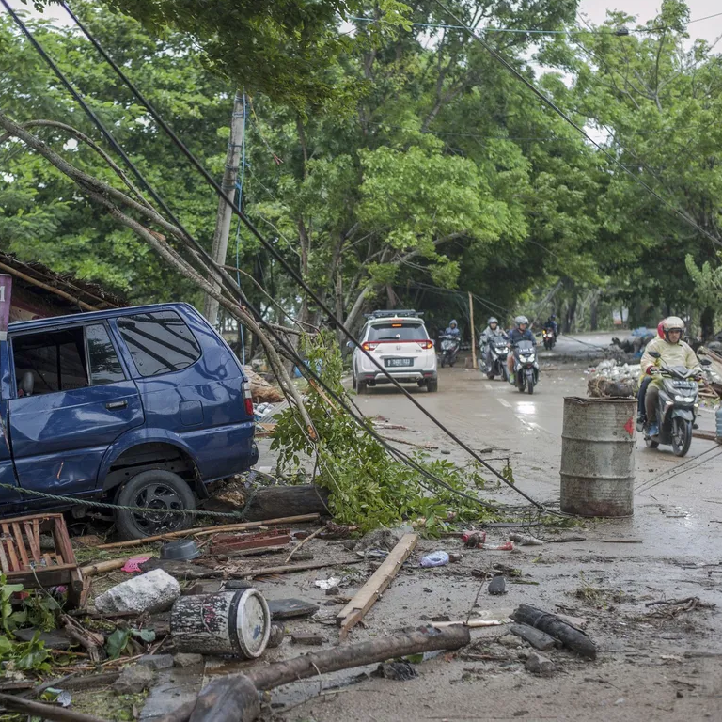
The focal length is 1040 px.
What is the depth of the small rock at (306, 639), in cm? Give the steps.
Endpoints: (290, 638), (325, 640)
Real size ≈ 19.0 cm
Size in the image = √((325 - 290)² + (640 - 638)²) = 35 px
Distance = focal length · real size / size in the image = 1040 · 19.0 / 35 = 564.6 cm
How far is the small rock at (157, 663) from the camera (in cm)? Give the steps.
Endpoints: (136, 662), (173, 660)
Real size ≈ 19.8 cm
Size in the image = √((173 - 136)² + (662 - 660)²) = 37 px
Distance = focal length · real size / size in the image = 1040 · 19.8 / 37 = 556.5 cm
